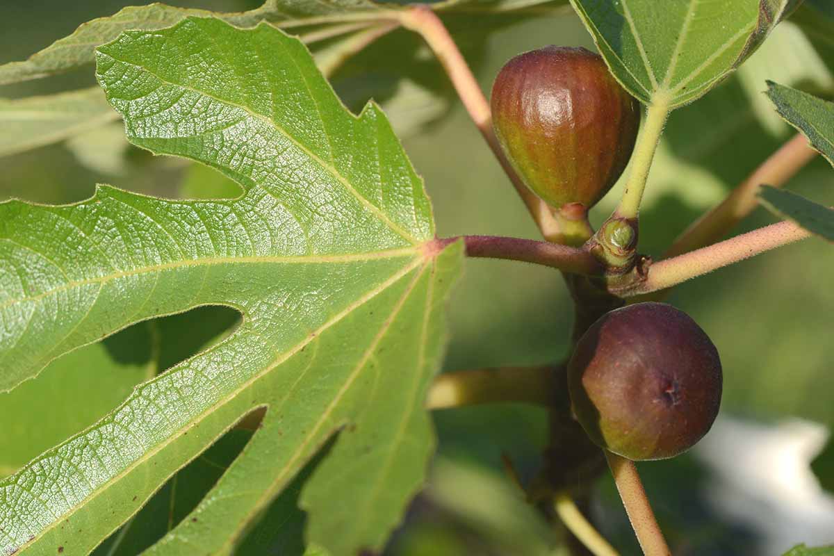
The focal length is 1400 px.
Input: Farther one, the hairy stem near [474, 104] or the fig tree twig near [717, 256]? Answer in a sentence.
Output: Of the hairy stem near [474, 104] and the fig tree twig near [717, 256], the more distant from the viewpoint is the hairy stem.
Input: What's the depth of the fig fruit near [563, 124] in this frame? (Unit: inches) Answer in a sentence.
Output: The camera is separated from the fig fruit near [563, 124] by 14.4 in.
Input: Checking: how far is the green stem near [525, 253] from my camera right now? (Unit: inches) Answer in a sentence.
Output: The z-distance from the camera to the green stem near [525, 253] is 14.0 in.
Input: How far is pixel [636, 317] from me, looking through this camera? (Unit: inches) Tell me briefly.
Output: Measured from the camera, pixel [636, 317] is 13.6 in away.
Input: From the camera's point of view, which is nearer: pixel [662, 277] or pixel [377, 445]? Answer in a sentence.
Output: Checking pixel [662, 277] against pixel [377, 445], the one with less depth is pixel [377, 445].
Input: How far from the camera would you say pixel [664, 58] is? (Unit: inches) Tell me briefly.
Output: Pixel [664, 58] is at a depth of 14.6 in.
Input: what is distance between pixel [636, 317] and the fig tree twig near [717, 256]
(Unit: inches) Answer in a sentence.
Output: Measured point to point, pixel [636, 317] and the fig tree twig near [717, 256] are 1.1 in apart.
